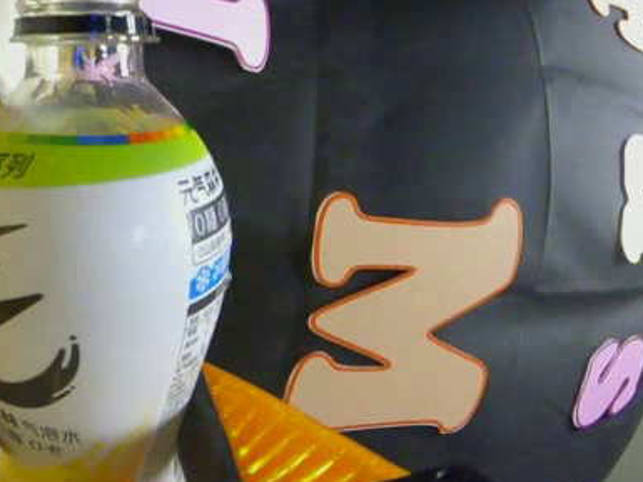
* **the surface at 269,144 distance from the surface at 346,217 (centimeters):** 14
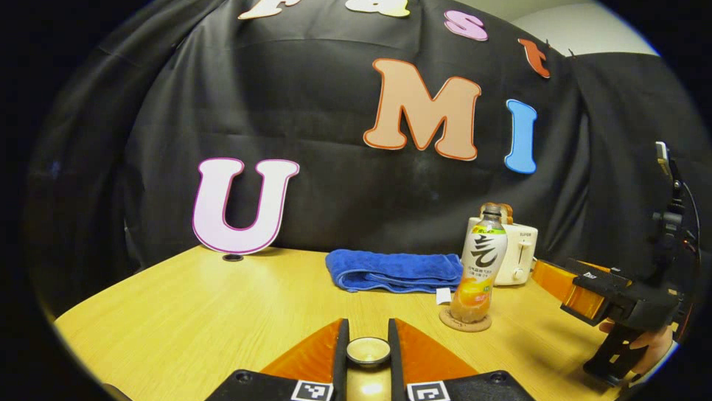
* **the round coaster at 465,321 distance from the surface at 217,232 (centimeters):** 62
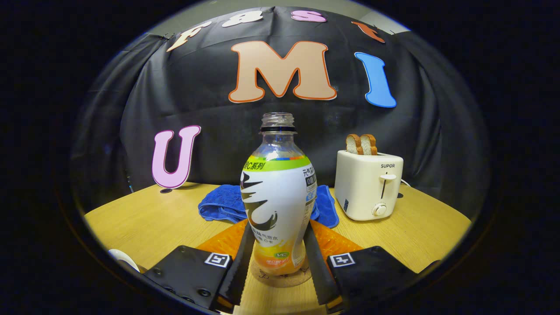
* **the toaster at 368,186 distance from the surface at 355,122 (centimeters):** 31
